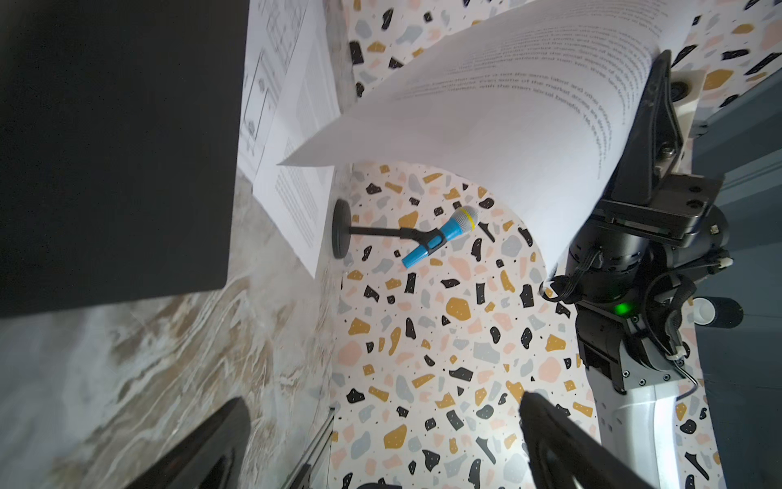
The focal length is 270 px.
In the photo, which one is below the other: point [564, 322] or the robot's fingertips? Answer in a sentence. The robot's fingertips appear below point [564, 322] in the photo.
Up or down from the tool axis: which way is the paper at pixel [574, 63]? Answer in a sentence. For pointing at the paper at pixel [574, 63], the required vertical shift in the gripper's own frame is up.
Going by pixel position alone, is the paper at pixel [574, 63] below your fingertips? No.
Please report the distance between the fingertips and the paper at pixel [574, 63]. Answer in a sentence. The gap between the jaw tips and the paper at pixel [574, 63] is about 6.8 in.
